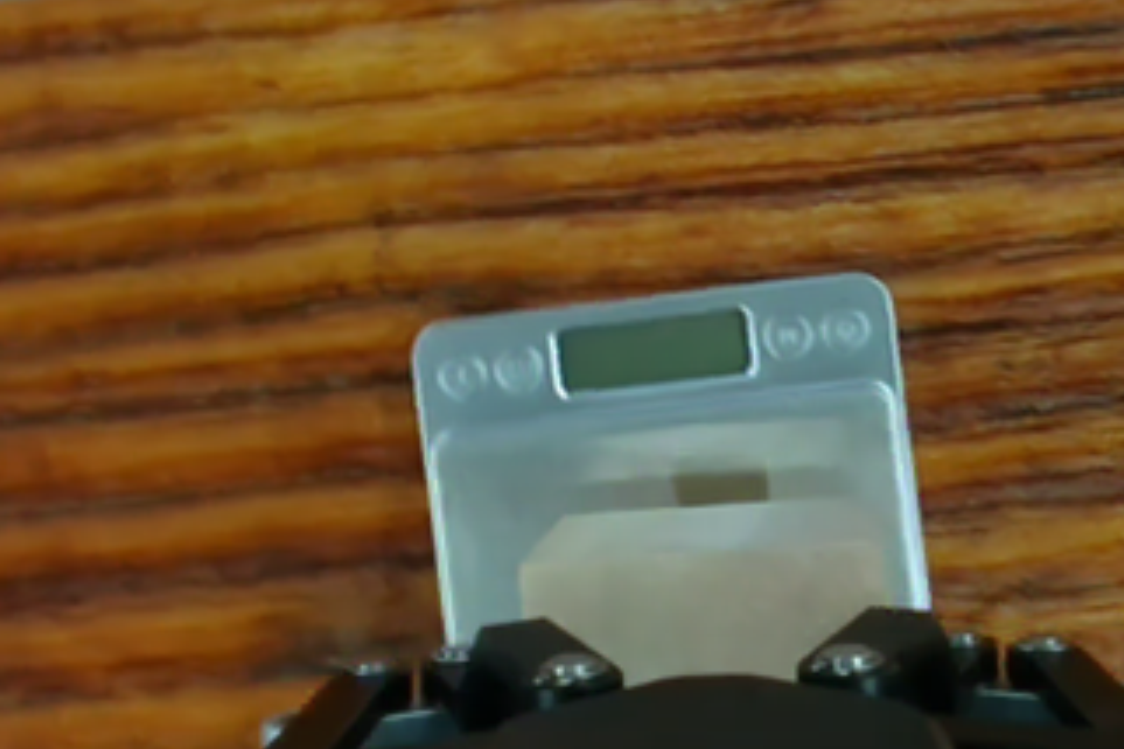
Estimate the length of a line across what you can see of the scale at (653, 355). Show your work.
Real size ≈ 10.3 cm
Edges: (434, 519), (907, 461)
Apparent size = sqrt((907 - 434)^2 + (519 - 461)^2) = 477 px
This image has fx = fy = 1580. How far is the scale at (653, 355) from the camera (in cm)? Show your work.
Depth = focal length * real size / apparent size = 1580 * 10.3 / 477 = 34.1 cm
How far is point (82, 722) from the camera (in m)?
0.359
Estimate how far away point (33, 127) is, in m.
0.357
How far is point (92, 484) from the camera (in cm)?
35.8
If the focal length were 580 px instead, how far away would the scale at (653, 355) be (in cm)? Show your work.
Depth = focal length * real size / apparent size = 580 * 10.3 / 477 = 12.5 cm
